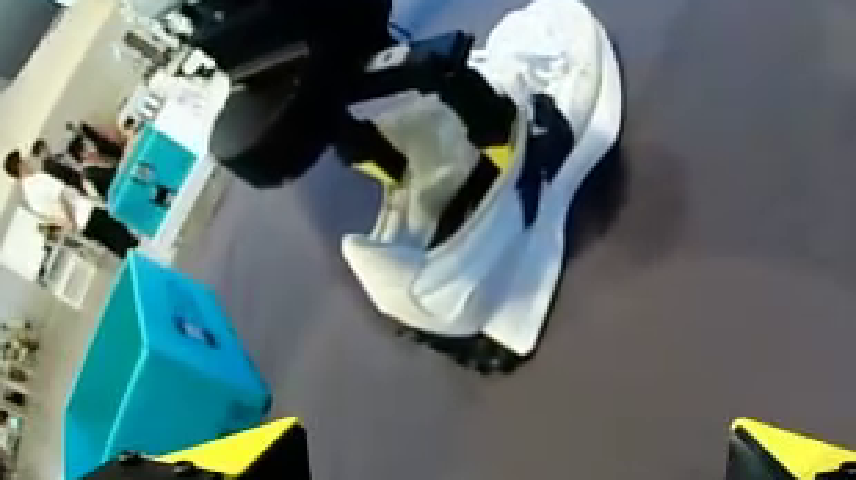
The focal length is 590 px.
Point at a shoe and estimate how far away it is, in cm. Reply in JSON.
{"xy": [479, 280], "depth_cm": 34.2}
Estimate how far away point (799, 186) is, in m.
0.293
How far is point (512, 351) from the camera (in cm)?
35.6
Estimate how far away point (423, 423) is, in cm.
38.4
